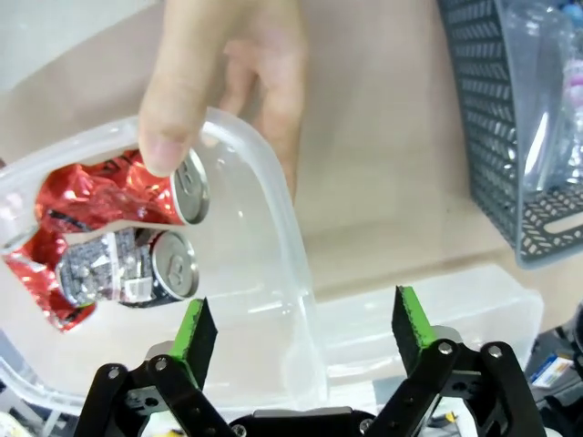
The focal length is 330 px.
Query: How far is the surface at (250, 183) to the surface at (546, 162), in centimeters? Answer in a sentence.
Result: Measured in 3D, the distance from the surface at (250, 183) to the surface at (546, 162) is 36.3 centimeters.
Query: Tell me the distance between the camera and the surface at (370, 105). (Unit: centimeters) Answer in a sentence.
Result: Looking through the camera, the surface at (370, 105) is about 31.0 centimeters away.
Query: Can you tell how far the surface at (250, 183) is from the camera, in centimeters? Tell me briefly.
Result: The depth at the surface at (250, 183) is 34.4 centimeters.
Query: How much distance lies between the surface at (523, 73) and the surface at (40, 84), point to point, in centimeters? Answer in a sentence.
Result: Going straight from the surface at (523, 73) to the surface at (40, 84) covers 57.1 centimeters.
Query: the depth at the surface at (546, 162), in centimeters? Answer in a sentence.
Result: From where the picture was taken, the surface at (546, 162) is about 32.1 centimeters away.
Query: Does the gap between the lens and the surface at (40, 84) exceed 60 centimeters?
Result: No.
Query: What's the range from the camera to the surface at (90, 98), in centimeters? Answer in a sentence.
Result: The estimated depth of the surface at (90, 98) from the camera is 30.8 centimeters.
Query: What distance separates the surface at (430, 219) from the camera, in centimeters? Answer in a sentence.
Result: The camera sees the surface at (430, 219) at a depth of 36.5 centimeters.
